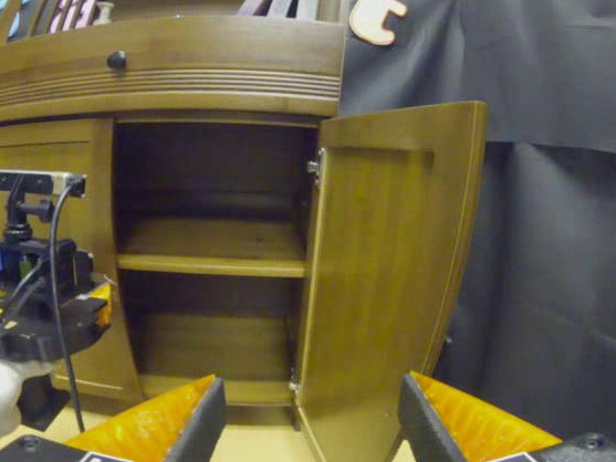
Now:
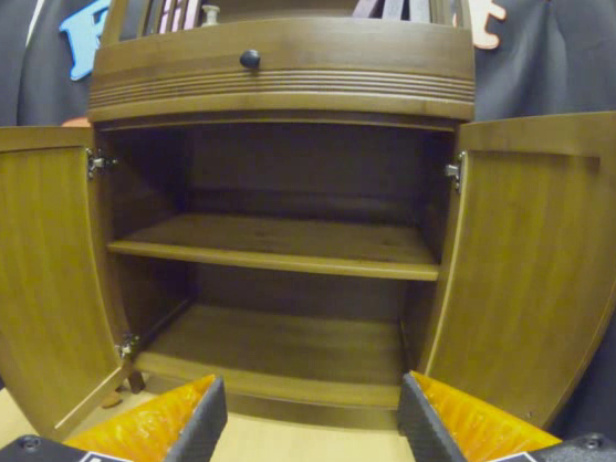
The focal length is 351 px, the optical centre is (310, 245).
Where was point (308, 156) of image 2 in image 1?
[186, 154]
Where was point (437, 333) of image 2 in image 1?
[307, 329]
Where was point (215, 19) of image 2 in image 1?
[107, 16]
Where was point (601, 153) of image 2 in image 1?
[435, 147]
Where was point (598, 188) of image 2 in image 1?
[433, 182]
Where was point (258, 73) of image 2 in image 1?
[124, 74]
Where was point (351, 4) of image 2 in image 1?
[239, 1]
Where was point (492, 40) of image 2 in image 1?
[388, 36]
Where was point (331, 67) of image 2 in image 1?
[196, 66]
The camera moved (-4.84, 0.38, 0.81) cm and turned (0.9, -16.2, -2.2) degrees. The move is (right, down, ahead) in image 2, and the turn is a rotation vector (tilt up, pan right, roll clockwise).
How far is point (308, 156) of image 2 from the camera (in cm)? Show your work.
Match in image 1: (186, 154)
Lens distortion: too large to triangulate
Depth by eye ≈ 78.7 cm
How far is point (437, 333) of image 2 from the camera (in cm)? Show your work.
Match in image 1: (307, 329)
Lens distortion: too large to triangulate
Depth by eye ≈ 45.7 cm
